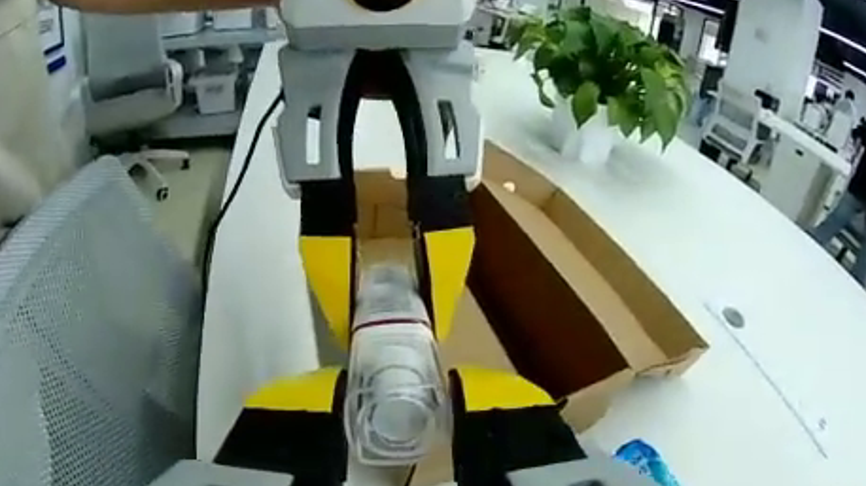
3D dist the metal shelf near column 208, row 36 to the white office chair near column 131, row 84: 57.7 centimeters.
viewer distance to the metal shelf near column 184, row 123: 227.0 centimeters.
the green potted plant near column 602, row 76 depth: 60.1 centimeters.
